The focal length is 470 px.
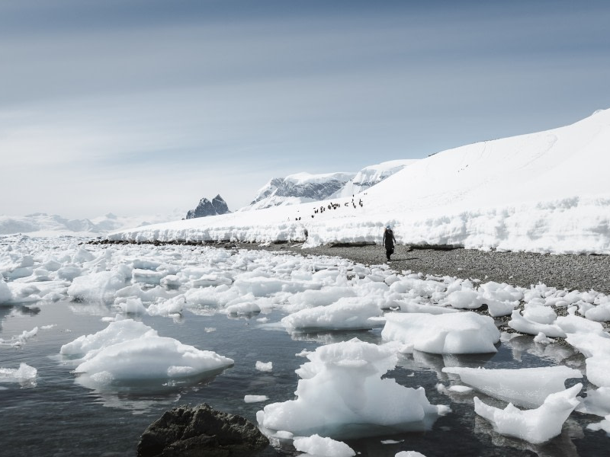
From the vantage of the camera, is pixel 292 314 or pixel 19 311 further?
pixel 19 311

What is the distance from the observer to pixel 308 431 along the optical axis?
3.62 metres

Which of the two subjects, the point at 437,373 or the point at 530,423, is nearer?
the point at 530,423

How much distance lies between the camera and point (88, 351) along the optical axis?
19.2 feet

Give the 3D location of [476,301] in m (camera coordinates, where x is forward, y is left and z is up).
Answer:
(8.28, -3.01, -1.28)

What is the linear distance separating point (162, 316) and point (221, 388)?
4.61 metres

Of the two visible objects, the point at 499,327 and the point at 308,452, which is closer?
the point at 308,452

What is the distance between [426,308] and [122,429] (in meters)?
4.99

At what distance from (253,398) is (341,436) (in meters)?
1.02

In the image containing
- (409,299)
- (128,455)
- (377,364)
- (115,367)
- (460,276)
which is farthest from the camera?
(460,276)

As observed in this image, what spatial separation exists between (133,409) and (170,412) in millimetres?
873

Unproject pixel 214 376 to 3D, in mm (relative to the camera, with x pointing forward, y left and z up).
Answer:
(4995, 959, -1575)

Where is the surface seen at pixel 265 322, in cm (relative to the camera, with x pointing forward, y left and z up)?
(801, 67, -160)

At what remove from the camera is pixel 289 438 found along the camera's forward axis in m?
3.53

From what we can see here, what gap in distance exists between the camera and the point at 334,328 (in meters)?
7.46

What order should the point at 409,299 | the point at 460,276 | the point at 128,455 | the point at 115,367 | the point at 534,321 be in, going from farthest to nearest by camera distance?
the point at 460,276 → the point at 409,299 → the point at 534,321 → the point at 115,367 → the point at 128,455

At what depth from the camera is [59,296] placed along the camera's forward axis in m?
11.5

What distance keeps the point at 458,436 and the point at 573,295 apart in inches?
225

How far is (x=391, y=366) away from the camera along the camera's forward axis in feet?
13.3

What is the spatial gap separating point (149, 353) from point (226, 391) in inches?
41.1

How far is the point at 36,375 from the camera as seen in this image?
508 cm

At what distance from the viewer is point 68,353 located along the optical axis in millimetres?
5895

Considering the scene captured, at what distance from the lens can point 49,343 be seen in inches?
262
